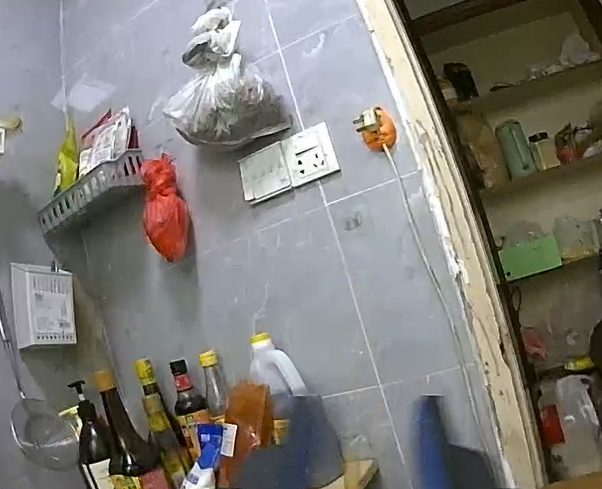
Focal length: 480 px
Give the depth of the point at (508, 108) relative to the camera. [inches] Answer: 74.4in
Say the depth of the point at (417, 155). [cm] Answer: 70.1cm
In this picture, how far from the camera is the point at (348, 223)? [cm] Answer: 74.2cm
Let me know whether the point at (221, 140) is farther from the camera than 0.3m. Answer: yes
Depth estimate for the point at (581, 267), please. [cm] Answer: 169.0cm
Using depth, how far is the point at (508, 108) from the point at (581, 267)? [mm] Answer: 759mm
